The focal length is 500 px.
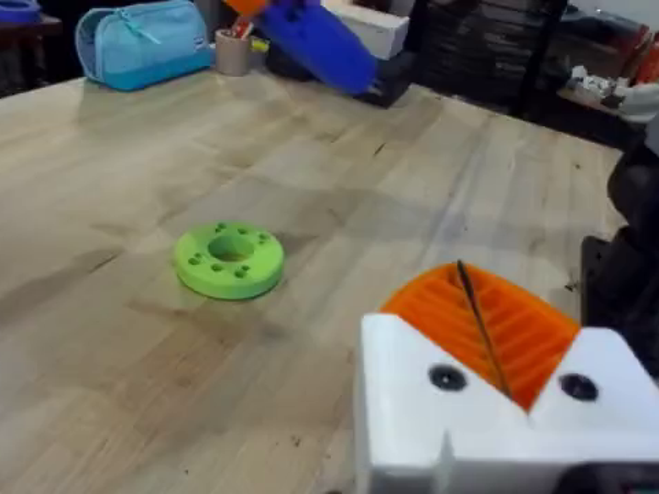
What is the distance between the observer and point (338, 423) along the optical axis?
321 millimetres

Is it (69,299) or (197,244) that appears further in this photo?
(197,244)

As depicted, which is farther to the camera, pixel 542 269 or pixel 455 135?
pixel 455 135

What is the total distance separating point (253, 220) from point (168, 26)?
41.7 centimetres

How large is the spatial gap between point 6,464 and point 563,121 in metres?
2.05

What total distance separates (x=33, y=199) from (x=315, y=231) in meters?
0.26

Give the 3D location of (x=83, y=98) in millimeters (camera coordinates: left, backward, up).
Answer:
(323, -663, 195)

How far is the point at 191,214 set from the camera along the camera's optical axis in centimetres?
48.6

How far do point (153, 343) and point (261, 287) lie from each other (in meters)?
0.09

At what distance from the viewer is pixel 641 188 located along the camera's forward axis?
1.362 feet

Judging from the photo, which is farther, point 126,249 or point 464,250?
point 464,250

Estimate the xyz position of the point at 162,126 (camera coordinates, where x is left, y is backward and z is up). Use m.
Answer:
(0.210, -0.635, 0.151)

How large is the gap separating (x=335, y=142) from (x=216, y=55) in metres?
0.30

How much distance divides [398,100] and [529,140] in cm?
23.2

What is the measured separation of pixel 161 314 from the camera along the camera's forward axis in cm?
37.3

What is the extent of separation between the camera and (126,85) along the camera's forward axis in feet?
2.30

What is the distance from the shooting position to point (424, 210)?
0.57 m

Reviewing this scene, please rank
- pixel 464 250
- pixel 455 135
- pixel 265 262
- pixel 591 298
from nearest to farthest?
pixel 265 262
pixel 591 298
pixel 464 250
pixel 455 135

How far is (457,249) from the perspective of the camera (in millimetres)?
518

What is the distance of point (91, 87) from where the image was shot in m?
0.70

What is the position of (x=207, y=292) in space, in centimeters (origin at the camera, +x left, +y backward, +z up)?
(9.5, -39.1, -3.6)

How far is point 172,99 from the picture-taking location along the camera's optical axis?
71.1 cm

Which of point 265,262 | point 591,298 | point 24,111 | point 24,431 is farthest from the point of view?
point 24,111
